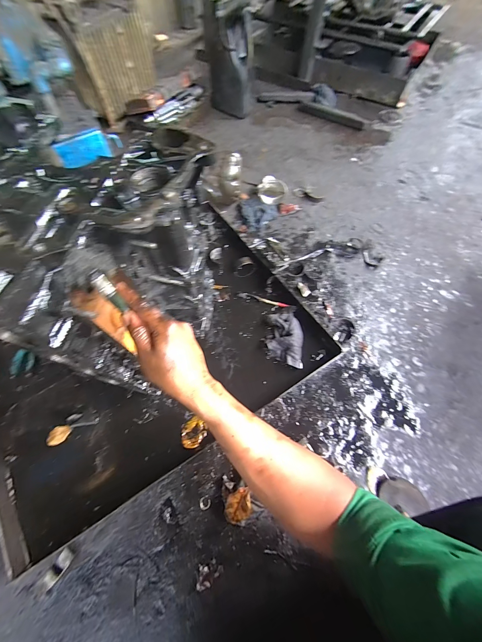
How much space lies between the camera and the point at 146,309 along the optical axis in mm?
305

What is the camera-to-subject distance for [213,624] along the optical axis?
49.0cm

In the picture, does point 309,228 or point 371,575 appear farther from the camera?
point 309,228

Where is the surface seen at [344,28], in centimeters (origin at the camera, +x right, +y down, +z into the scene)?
(55.9, -158.9, 140.4)

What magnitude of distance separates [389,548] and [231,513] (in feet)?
1.316

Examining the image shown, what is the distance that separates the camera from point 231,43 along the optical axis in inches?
42.29

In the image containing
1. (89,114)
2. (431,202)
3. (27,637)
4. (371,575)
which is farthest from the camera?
(431,202)

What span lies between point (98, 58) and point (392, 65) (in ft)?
4.403

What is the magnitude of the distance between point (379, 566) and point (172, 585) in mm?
494

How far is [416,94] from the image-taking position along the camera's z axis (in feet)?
4.543

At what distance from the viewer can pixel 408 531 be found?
0.770 feet

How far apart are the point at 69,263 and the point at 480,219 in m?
1.263

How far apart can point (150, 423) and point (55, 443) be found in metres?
0.219

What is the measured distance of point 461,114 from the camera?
1357 mm

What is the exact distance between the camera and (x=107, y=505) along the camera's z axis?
1.857ft

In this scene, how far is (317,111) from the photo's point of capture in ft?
4.175

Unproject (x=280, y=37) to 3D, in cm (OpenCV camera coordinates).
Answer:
(25.4, -184.3, 167.9)

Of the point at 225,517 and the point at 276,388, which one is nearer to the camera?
the point at 225,517

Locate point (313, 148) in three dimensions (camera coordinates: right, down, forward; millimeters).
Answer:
(327, -776, 1161)

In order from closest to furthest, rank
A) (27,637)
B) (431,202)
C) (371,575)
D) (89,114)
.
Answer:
(371,575) < (27,637) < (89,114) < (431,202)

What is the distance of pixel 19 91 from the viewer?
731mm

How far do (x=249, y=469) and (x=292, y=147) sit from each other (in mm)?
1287
